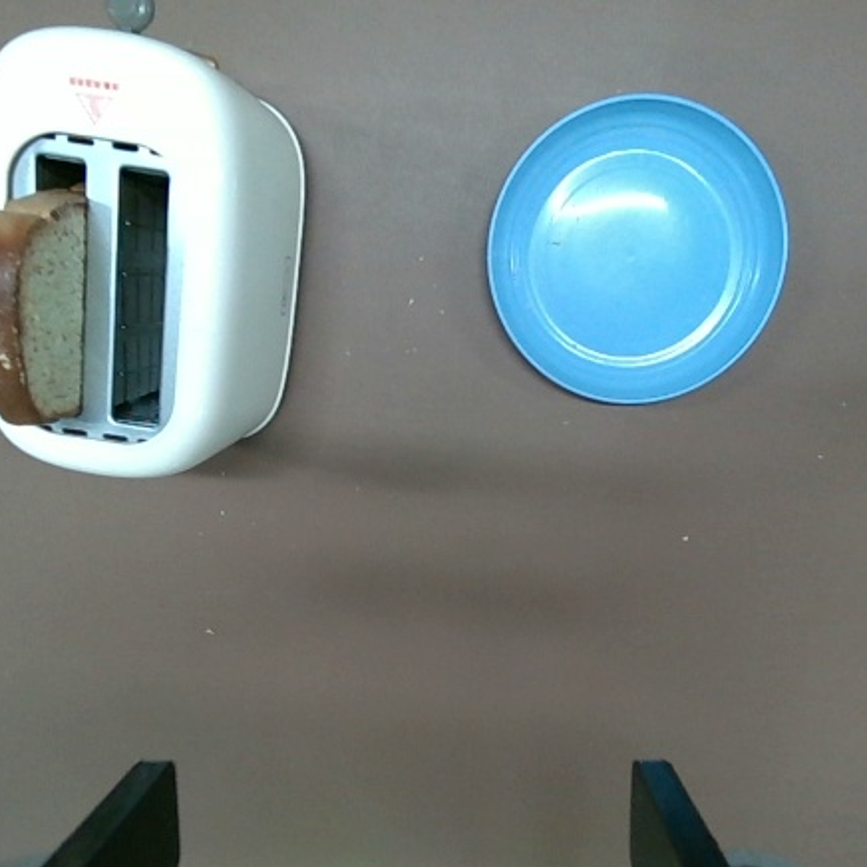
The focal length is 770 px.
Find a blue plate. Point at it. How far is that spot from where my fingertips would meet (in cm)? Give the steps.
Where the fingertips would meet: at (407, 777), depth ≈ 16.4 cm
Blue plate: at (637, 229), depth ≈ 52.2 cm
Ahead = object depth - fingertip depth = 52.2 - 16.4 = 35.8 cm
Right of the fingertips ≈ 13.3 cm
Down from the fingertips ≈ -23.6 cm
Total distance = √(ahead² + right² + down²) = √(35.8² + 13.3² + (-23.6)²) = 44.9 cm
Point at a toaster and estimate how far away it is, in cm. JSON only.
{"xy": [185, 164], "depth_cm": 37.4}
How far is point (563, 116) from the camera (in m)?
0.51
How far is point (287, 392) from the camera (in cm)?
56.2
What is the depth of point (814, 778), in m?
0.64
